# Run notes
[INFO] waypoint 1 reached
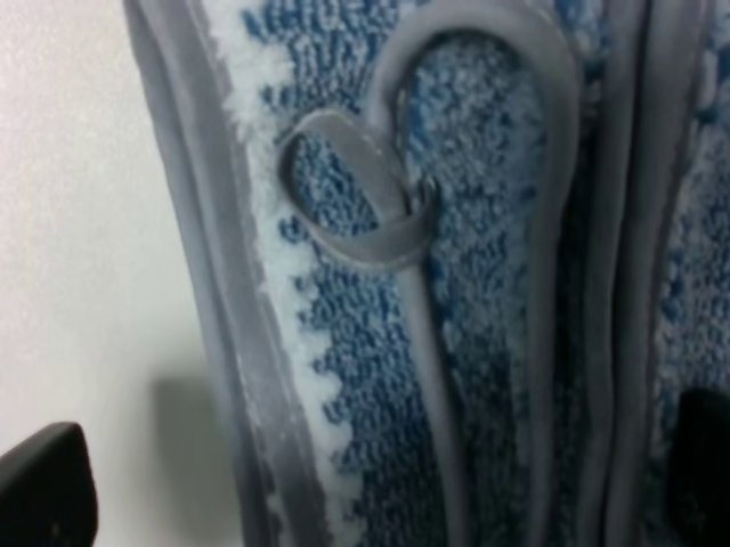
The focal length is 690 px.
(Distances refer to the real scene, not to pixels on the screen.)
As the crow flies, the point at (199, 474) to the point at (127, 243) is 4.9 cm.
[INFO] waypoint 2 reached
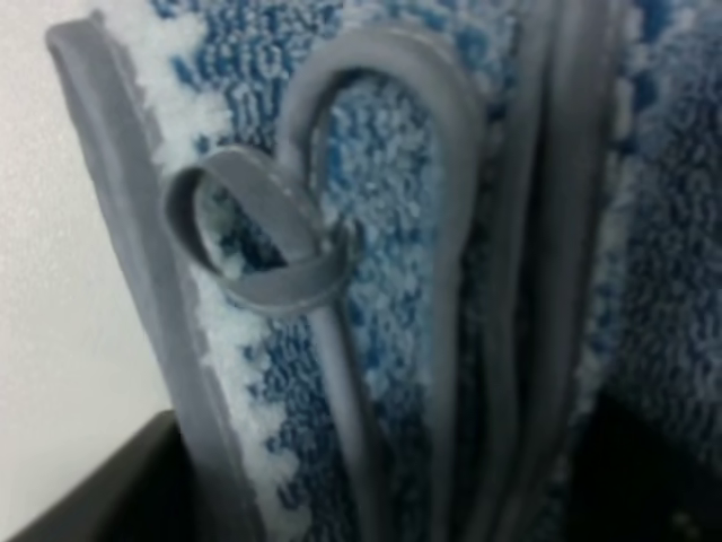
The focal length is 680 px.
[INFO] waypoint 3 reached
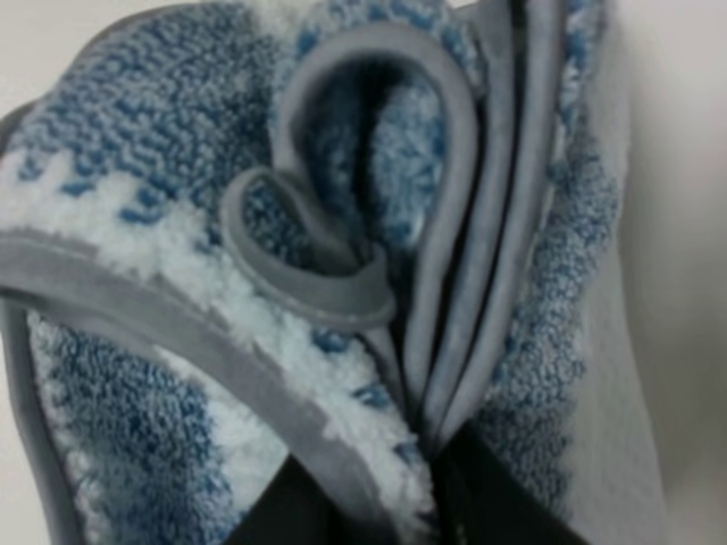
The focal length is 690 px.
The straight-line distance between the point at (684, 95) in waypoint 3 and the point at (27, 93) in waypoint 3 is 21.8 cm.
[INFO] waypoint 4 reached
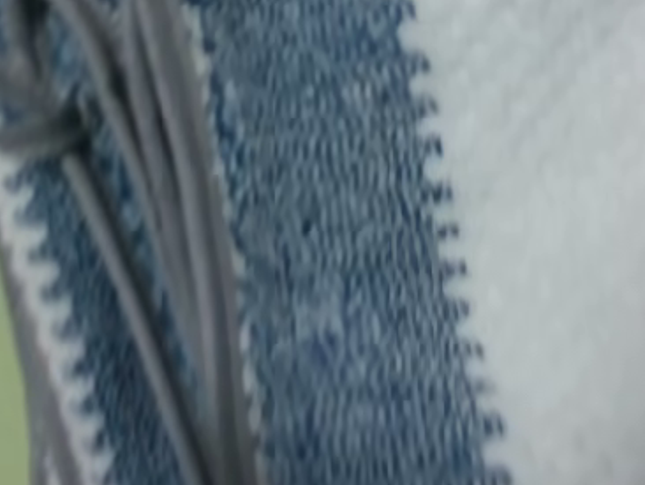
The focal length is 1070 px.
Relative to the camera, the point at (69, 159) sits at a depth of 21.8 cm.
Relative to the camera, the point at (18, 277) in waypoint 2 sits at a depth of 11.7 cm.
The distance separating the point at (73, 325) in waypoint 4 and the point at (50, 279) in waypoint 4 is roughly 1.1 cm.
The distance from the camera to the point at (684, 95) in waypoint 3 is 23.2 cm.
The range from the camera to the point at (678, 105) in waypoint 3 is 23.3 cm.
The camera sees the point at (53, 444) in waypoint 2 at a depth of 12.6 cm.
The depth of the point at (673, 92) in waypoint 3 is 23.2 cm.
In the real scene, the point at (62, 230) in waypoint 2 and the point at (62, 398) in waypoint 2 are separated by 3.1 cm, point to point.
